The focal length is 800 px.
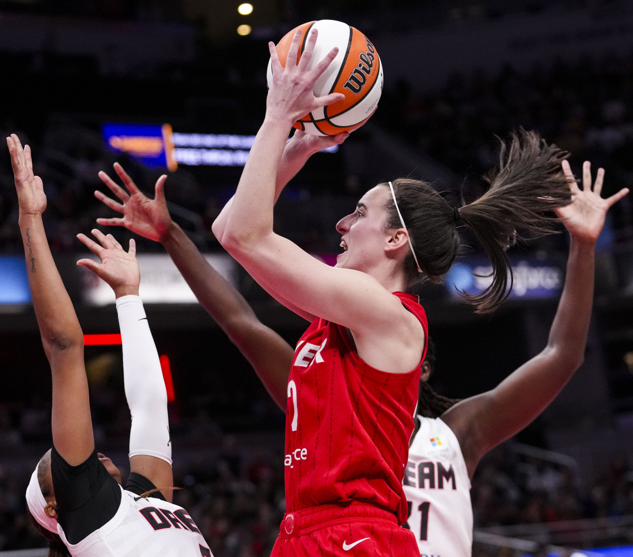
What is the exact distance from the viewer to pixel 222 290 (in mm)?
3211

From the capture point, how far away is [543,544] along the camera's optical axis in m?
8.74

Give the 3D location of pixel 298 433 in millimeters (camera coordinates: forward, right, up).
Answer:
(2281, -50, -441)

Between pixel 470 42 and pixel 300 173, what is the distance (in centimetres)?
631

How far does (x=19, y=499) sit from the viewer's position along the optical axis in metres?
9.55

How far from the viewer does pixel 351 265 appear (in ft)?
7.94

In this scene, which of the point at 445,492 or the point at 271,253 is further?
the point at 445,492

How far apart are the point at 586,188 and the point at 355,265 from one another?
143cm

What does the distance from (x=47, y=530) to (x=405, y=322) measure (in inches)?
48.9

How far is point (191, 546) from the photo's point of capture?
2.36 metres

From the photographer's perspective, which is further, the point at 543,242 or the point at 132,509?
the point at 543,242

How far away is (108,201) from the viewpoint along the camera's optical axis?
3.11 meters

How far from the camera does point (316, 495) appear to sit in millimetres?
2191

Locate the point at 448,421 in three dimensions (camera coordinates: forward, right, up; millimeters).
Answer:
(3242, 535, -580)

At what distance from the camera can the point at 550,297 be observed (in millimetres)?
15016

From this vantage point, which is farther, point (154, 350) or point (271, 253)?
point (154, 350)

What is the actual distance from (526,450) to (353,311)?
13.4 metres

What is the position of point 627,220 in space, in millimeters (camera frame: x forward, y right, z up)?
(15164, 5897, 1103)

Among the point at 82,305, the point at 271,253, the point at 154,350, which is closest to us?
the point at 271,253

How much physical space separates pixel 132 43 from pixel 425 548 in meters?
17.9

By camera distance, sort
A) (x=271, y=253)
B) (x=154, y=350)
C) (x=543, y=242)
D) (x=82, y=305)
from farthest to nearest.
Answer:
(x=543, y=242)
(x=82, y=305)
(x=154, y=350)
(x=271, y=253)

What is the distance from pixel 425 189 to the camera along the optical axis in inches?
99.8

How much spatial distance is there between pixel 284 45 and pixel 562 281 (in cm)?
1343
